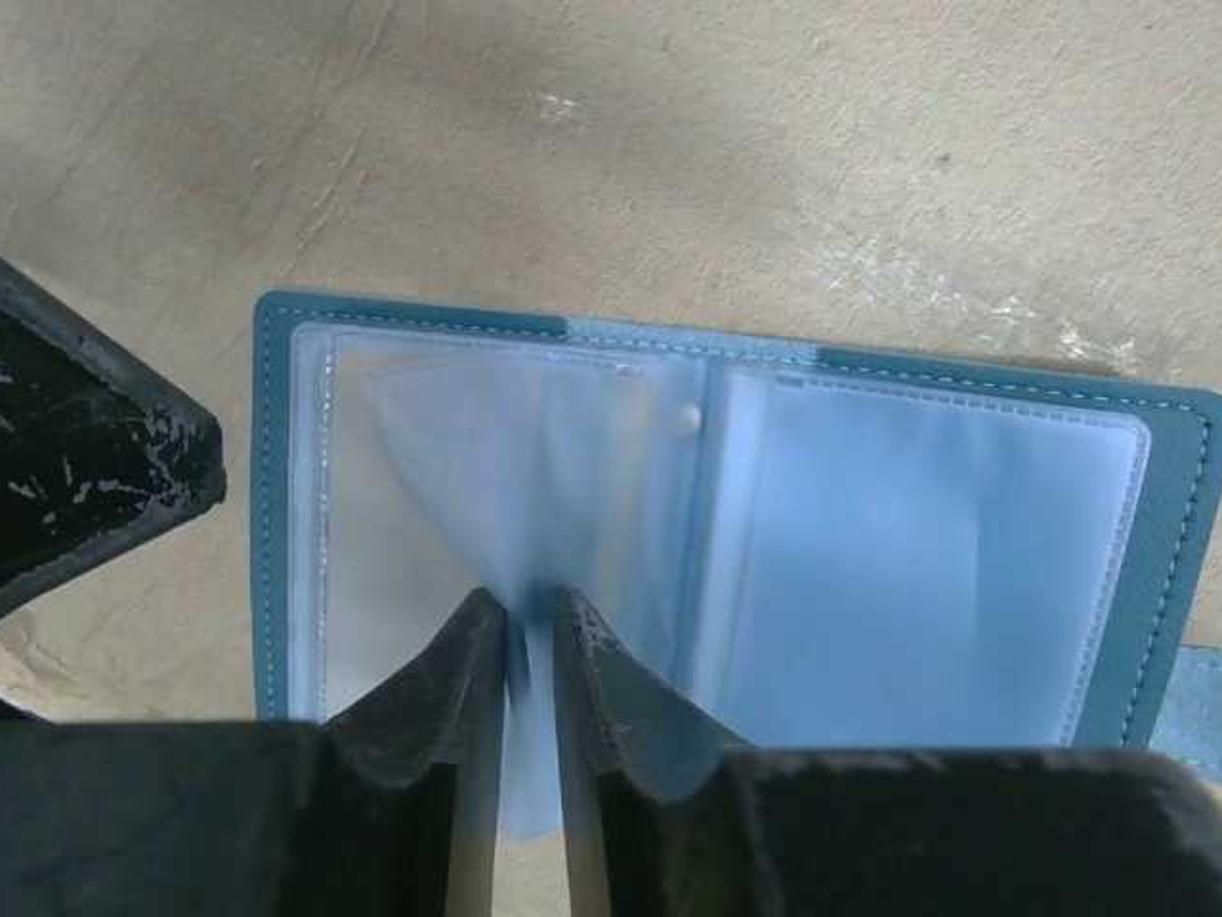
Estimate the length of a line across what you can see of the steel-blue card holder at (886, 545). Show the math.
True size ≈ 16.7 cm
Edges: (252, 502), (1201, 555)
Apparent size = sqrt((1201 - 252)^2 + (555 - 502)^2) = 950 px
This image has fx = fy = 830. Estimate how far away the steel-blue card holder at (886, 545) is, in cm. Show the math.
Depth = focal length * true size / apparent size = 830 * 16.7 / 950 = 14.6 cm
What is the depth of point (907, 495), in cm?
13.7
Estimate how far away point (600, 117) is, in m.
0.14
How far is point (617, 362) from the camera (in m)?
0.14
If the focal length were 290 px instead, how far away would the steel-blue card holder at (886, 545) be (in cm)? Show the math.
Depth = focal length * true size / apparent size = 290 * 16.7 / 950 = 5.1 cm
